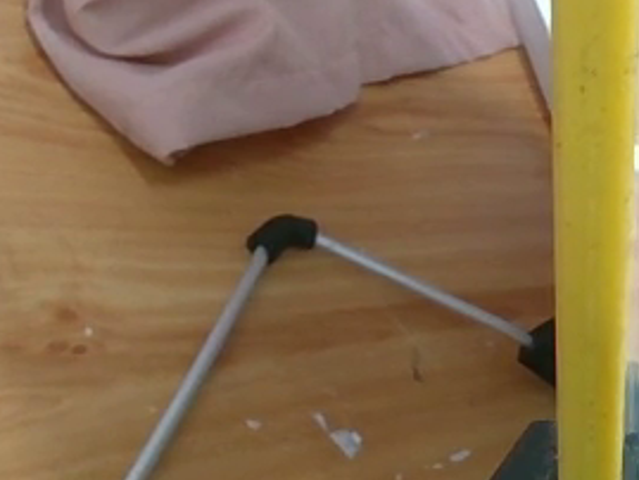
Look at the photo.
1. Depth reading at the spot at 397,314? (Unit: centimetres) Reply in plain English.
It's 36.3 cm away.
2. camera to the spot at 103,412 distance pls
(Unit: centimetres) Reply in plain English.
29.5 cm from the camera.
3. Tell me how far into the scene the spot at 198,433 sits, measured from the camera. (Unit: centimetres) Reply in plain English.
Maybe 30.2 cm.
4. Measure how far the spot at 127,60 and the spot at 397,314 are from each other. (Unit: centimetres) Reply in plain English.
roughly 12.2 cm
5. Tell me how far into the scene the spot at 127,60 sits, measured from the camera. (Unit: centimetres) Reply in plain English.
About 37.3 cm.
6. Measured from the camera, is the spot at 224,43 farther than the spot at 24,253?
yes
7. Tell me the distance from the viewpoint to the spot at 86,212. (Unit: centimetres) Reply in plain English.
Estimated at 33.6 cm.
